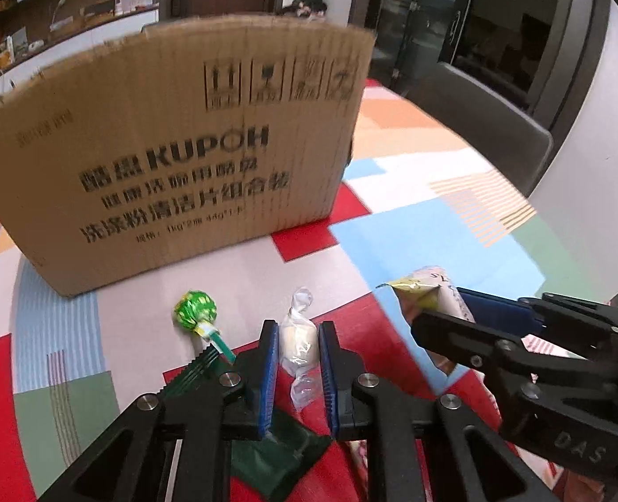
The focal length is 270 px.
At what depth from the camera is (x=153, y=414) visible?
5.7cm

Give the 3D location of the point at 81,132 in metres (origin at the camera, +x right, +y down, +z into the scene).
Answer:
(-0.101, -0.055, 0.081)

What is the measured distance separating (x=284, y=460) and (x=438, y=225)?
242 mm

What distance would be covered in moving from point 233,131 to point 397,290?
11.2cm

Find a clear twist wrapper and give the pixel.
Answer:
(298, 344)

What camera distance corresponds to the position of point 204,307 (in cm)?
14.8

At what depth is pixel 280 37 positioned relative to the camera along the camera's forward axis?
0.095 meters

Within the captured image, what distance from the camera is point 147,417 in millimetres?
55

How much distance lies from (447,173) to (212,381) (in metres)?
0.359

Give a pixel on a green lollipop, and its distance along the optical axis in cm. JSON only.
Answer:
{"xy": [195, 309], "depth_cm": 14.3}

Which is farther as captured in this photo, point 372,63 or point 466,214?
point 372,63

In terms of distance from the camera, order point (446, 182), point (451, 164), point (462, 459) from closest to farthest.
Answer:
point (462, 459) < point (446, 182) < point (451, 164)

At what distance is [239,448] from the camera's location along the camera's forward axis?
11.0cm

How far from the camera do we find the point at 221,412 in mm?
64

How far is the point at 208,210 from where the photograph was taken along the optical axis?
6.24 inches

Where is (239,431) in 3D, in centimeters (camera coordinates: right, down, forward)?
(-1.9, 5.1, 6.3)

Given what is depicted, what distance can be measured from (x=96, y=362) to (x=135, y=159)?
13.3cm

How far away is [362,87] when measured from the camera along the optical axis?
13.7 cm

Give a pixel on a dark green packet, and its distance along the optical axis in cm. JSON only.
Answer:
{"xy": [279, 457], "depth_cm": 11.0}

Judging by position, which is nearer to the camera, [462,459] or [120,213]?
[462,459]

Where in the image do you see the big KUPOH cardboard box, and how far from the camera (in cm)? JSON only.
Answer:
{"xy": [178, 154], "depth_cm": 11.9}
